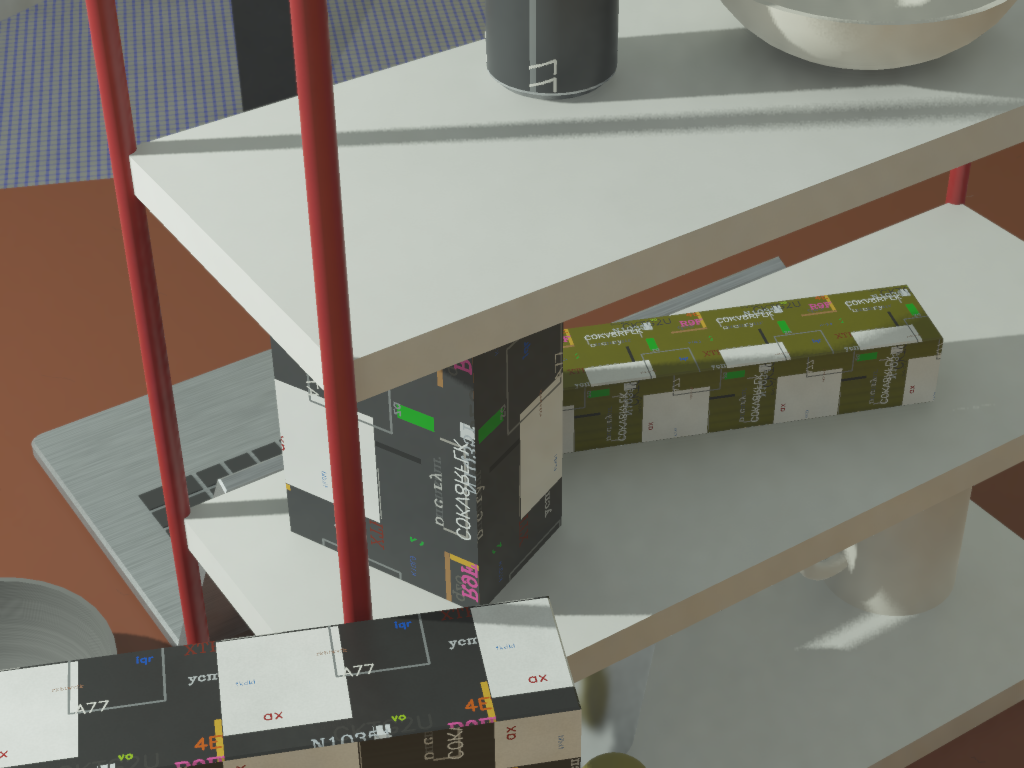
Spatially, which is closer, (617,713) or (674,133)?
(674,133)

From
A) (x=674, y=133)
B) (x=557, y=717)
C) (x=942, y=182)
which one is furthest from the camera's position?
(x=942, y=182)

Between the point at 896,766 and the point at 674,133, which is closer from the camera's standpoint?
the point at 674,133

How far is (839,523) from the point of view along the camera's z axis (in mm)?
818

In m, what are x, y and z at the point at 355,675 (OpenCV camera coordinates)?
(-0.053, 0.100, 0.642)

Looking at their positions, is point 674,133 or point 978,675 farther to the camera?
point 978,675

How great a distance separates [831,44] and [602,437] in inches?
8.61

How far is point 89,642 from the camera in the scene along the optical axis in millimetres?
998

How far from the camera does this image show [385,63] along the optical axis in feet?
11.748

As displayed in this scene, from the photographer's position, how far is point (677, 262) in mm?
672

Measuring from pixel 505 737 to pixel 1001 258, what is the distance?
0.476 meters

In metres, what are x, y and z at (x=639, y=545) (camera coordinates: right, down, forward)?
(0.055, 0.069, 0.808)

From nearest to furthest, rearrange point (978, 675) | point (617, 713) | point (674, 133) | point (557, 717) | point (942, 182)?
point (557, 717), point (674, 133), point (617, 713), point (978, 675), point (942, 182)

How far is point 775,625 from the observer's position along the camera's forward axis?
3.371 feet

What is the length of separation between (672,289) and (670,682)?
15.64 inches

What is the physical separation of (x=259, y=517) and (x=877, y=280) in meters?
0.351

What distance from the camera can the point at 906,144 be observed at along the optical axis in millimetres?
715

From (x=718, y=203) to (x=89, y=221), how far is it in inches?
32.23

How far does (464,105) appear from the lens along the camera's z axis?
2.439 feet

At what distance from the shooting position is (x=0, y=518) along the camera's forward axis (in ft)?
3.712

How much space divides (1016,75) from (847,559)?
346 millimetres

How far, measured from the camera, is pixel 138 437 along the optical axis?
117.4 cm

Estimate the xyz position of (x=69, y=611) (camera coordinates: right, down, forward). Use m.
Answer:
(-0.237, 0.122, 1.004)
